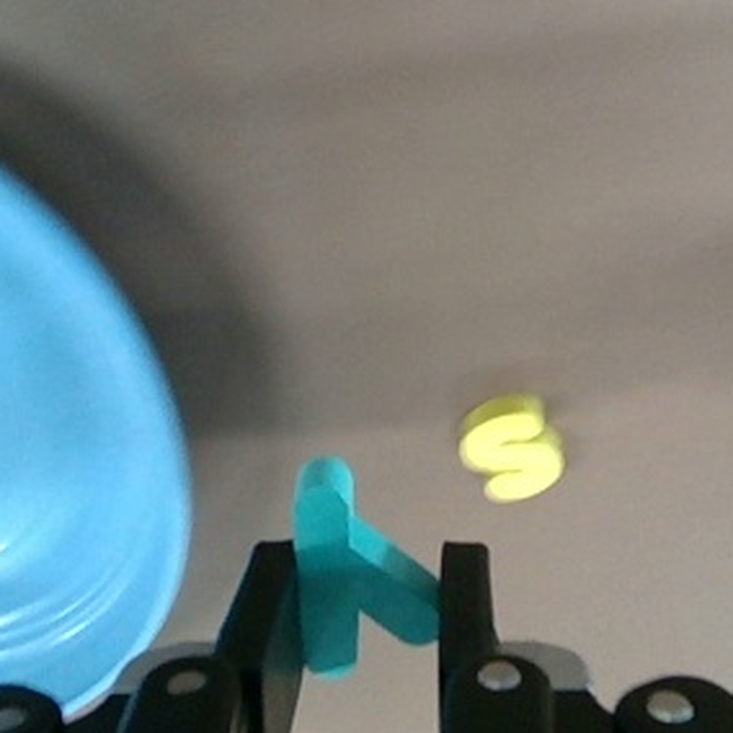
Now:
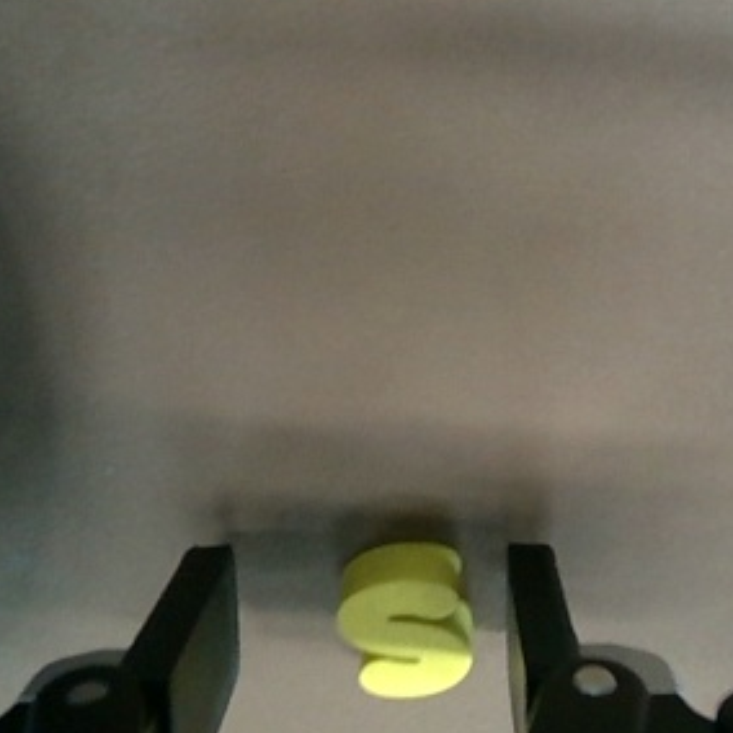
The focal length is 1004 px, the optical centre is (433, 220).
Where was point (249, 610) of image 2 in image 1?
[411, 451]
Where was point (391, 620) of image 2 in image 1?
[500, 445]
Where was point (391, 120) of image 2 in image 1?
[431, 126]
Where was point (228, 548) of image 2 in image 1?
[389, 414]
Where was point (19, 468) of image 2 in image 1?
[252, 382]
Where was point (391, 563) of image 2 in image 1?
[491, 410]
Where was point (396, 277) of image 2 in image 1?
[456, 221]
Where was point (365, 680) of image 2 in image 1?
[489, 491]
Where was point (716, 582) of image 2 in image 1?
[716, 389]
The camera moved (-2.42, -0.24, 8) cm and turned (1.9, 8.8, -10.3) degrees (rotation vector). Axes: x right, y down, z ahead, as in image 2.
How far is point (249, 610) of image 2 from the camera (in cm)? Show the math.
In image 1: (411, 451)
Lens distortion: small
Corrected for the turn = (411, 451) rotated by (-1.9, -8.8, 10.3) degrees = (209, 469)
Parallax in y = 469 - 610 = -141 px
Pixels from centre = 469 - 220 = 249 px
Depth = (focal length * move down - pixels from centre * move ahead) / parallax = (1004 * (-0.24) - 249 * 8) / (-141) = (-240.96 - 1992) / (-141) = -2232.96 / (-141) = 15.8 cm
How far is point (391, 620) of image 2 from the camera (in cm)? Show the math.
In image 1: (500, 445)
Lens distortion: small
Corrected for the turn = (500, 445) rotated by (-1.9, -8.8, 10.3) degrees = (301, 476)
Parallax in y = 476 - 620 = -144 px
Pixels from centre = 476 - 220 = 256 px
Depth = (focal length * move down - pixels from centre * move ahead) / parallax = (1004 * (-0.24) - 256 * 8) / (-144) = (-240.96 - 2048) / (-144) = -2288.96 / (-144) = 15.9 cm
